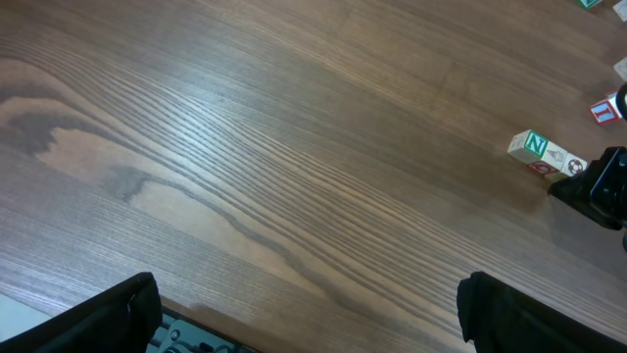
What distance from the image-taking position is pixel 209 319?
366mm

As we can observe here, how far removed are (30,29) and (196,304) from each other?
0.407m

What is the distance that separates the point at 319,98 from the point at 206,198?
0.639 ft

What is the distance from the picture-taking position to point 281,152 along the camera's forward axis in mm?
408

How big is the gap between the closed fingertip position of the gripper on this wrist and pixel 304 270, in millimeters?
300

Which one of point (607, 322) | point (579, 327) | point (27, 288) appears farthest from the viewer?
point (607, 322)

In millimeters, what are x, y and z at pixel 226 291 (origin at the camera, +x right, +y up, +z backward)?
(-103, -134, -373)

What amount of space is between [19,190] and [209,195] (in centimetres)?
21.9

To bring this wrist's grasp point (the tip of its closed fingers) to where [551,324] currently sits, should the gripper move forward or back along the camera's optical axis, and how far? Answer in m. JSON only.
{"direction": "back", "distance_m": 0.031}

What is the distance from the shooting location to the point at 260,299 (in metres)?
0.375

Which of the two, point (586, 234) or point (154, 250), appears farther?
point (586, 234)

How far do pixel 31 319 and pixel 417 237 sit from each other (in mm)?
455

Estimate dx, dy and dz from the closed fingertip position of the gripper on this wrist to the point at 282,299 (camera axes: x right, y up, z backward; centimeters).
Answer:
(-3.7, -11.1, -28.2)

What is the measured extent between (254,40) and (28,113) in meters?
0.292

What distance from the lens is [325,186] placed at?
405 mm

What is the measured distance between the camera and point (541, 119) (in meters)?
0.452

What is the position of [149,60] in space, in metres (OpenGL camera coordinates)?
(-0.216, 0.153, -0.412)

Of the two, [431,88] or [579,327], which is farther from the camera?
[431,88]

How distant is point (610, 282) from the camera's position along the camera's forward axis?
0.417 metres

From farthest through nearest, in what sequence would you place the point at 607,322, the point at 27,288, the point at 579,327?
the point at 607,322
the point at 27,288
the point at 579,327

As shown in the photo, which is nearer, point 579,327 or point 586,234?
point 579,327

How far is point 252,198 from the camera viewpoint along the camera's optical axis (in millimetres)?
394

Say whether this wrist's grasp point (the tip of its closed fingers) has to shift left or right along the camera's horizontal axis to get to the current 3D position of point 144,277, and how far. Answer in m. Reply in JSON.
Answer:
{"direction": "left", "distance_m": 0.048}

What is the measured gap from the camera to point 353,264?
39.2cm

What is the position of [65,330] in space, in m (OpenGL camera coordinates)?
(-0.049, -0.030, -0.062)

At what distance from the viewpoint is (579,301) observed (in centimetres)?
40.9
